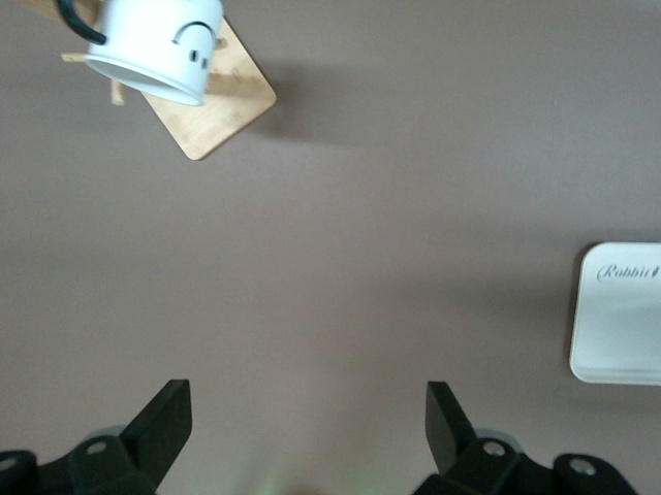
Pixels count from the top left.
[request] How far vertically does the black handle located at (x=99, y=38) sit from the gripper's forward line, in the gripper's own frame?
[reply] 19.9 centimetres up
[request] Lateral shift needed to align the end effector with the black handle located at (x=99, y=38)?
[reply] 15.1 centimetres left
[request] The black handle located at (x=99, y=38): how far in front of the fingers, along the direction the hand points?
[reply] 12.7 centimetres
